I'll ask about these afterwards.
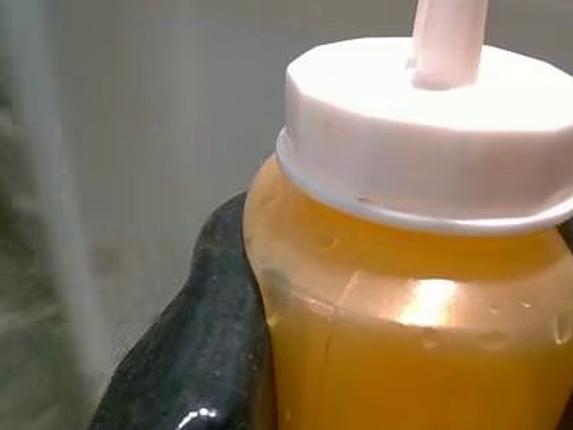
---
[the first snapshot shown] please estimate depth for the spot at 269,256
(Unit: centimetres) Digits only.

6.6

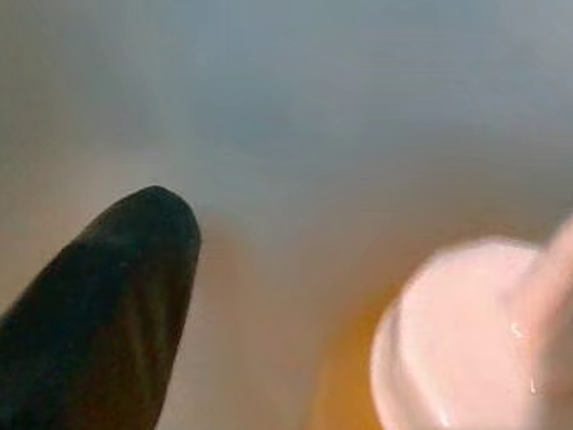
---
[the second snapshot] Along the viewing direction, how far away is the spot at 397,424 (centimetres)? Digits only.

7.1

